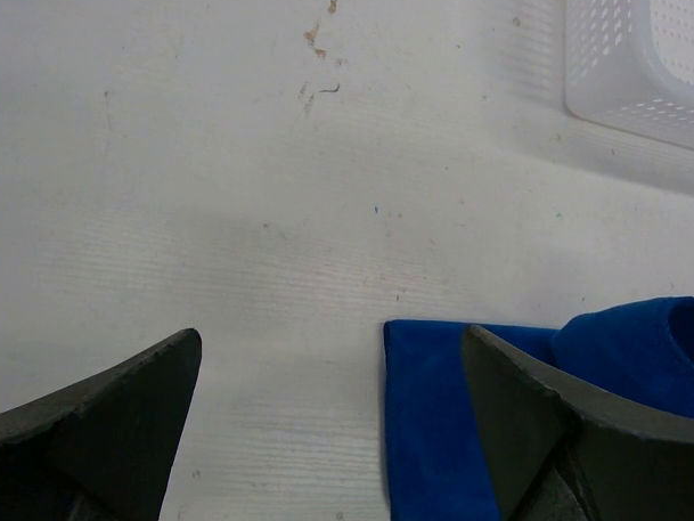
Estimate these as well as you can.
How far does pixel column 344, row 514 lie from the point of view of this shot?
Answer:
Pixel column 344, row 514 is at a depth of 27.8 centimeters.
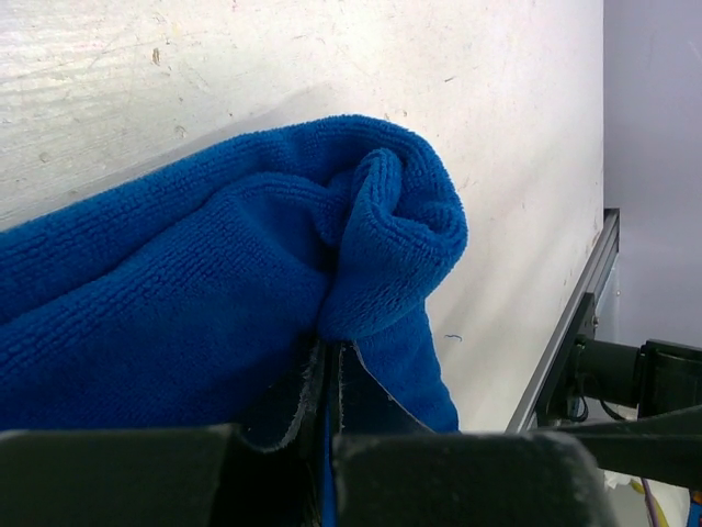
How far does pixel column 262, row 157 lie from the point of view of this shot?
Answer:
Pixel column 262, row 157 is at a depth of 11.8 centimeters.
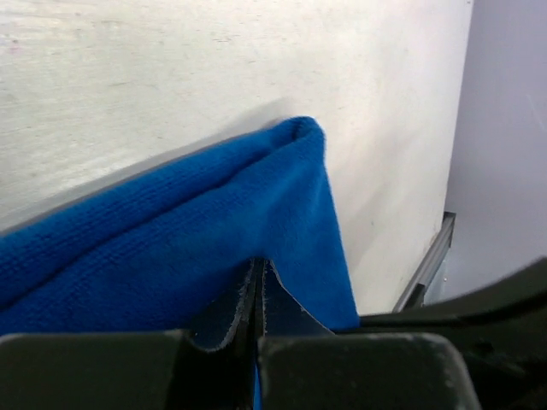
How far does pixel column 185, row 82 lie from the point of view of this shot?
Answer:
Pixel column 185, row 82 is at a depth of 11.5 centimeters.
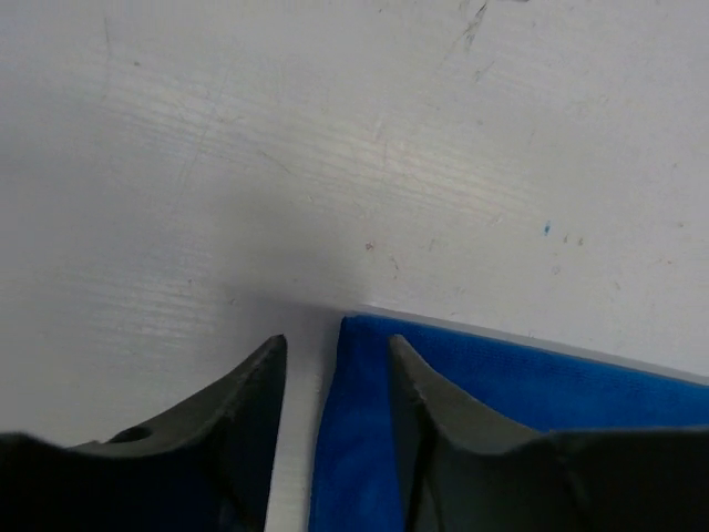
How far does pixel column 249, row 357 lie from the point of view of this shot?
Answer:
Pixel column 249, row 357 is at a depth of 11.9 centimeters.
